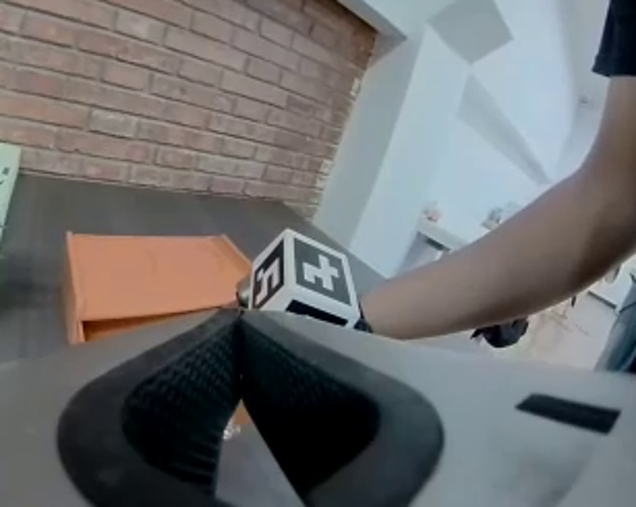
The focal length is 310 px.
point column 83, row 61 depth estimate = 45.1 cm.
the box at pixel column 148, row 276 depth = 35.4 cm.
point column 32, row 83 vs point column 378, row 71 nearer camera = Point column 32, row 83.
